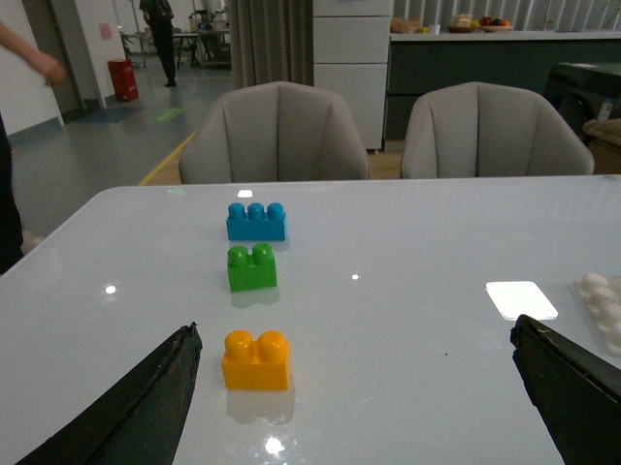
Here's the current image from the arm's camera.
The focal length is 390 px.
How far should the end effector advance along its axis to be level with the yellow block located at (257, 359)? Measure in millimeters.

Approx. 183 millimeters.

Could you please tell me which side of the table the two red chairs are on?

The far side, but the chairs are beige-grey, not red.

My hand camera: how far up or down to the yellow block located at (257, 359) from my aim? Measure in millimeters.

Down 215 millimeters.

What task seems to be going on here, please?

The gripper seems to be about to pick up or arrange the toy blocks on the table.

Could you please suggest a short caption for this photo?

Toy blocks on a white table

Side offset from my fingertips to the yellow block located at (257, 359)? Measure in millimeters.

Left 59 millimeters.

